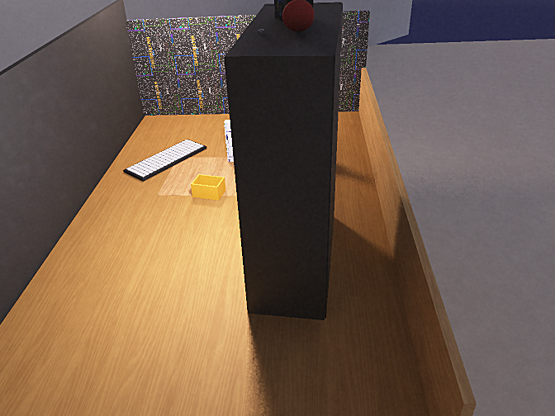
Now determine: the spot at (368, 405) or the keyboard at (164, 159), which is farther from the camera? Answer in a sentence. Of the pair the spot at (368, 405) and the keyboard at (164, 159), the one farther out is the keyboard at (164, 159).
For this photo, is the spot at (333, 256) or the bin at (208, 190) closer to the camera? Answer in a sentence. Measured from the camera, the closer of the spot at (333, 256) and the bin at (208, 190) is the spot at (333, 256).
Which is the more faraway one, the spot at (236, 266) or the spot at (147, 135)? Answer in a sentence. Comparing the spot at (236, 266) with the spot at (147, 135), the object at greater depth is the spot at (147, 135).
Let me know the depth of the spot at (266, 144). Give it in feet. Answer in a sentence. The spot at (266, 144) is at a depth of 3.3 ft.
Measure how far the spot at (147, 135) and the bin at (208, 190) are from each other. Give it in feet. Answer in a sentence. Going straight from the spot at (147, 135) to the bin at (208, 190) covers 2.3 ft.
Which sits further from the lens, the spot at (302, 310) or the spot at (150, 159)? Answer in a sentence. Out of the spot at (150, 159) and the spot at (302, 310), the one further from the camera is the spot at (150, 159).
